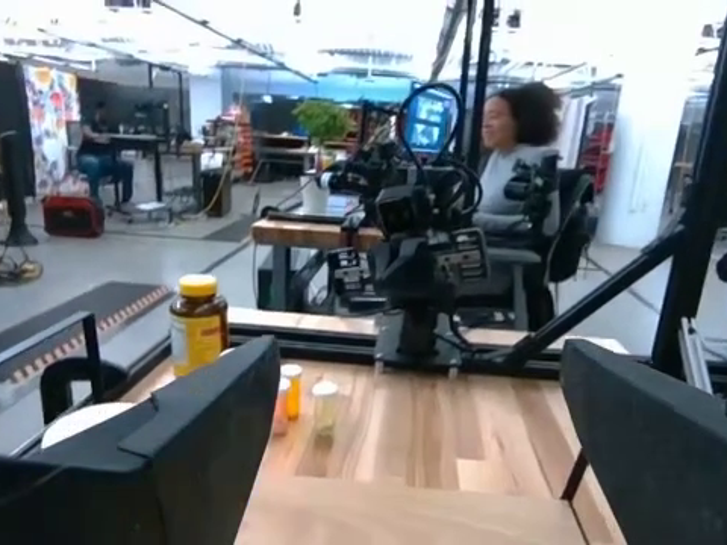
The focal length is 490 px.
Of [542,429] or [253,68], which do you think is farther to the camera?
[253,68]

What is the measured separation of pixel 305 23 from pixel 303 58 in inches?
12.77

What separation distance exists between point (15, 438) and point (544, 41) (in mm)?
4728

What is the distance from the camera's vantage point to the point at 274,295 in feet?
6.640

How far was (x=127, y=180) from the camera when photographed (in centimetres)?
549.9

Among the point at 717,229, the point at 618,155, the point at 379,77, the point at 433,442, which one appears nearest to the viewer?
the point at 433,442

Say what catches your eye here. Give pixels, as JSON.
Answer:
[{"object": "person", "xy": [520, 129]}]

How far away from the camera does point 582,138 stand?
4.526 meters

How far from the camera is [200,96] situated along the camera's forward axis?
5420mm

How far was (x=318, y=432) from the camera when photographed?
1.858ft

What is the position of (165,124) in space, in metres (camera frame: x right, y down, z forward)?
(-2.104, -1.574, 5.325)

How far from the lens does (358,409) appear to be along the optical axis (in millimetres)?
617

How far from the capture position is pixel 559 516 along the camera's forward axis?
38.6cm

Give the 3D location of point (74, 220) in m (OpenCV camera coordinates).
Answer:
(-2.871, -0.519, 4.996)

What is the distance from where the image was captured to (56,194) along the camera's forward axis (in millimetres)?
4971

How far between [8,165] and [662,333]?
5195 mm

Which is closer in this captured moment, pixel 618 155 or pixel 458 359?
pixel 458 359

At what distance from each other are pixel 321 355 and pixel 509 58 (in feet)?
14.860
